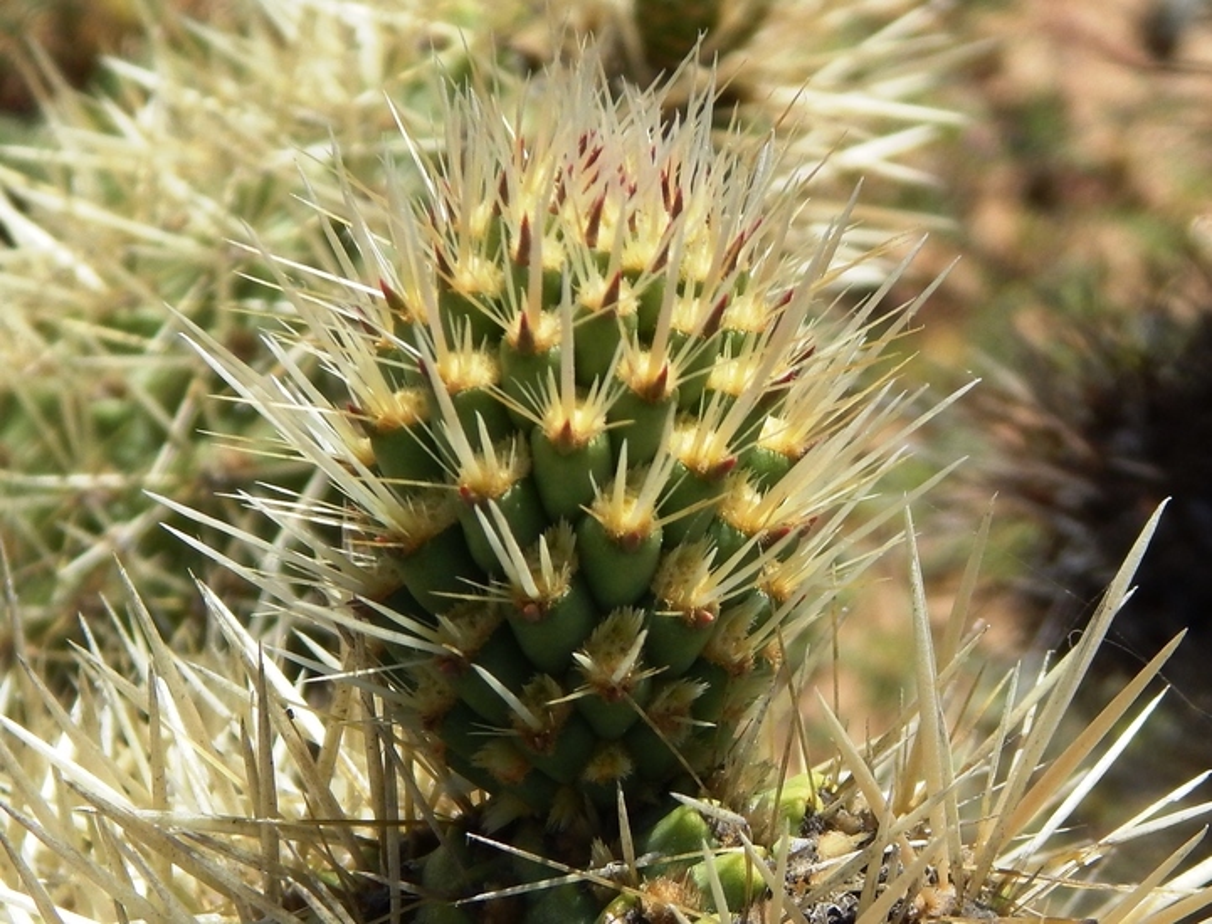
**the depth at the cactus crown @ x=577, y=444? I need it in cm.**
22.2 centimetres

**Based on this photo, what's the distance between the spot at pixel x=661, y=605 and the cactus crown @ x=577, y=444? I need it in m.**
0.019 metres

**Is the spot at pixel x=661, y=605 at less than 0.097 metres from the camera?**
no

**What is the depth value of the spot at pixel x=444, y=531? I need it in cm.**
22.8 centimetres

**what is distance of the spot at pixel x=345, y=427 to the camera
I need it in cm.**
23.4 centimetres

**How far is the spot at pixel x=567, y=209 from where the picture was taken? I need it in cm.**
23.0 centimetres

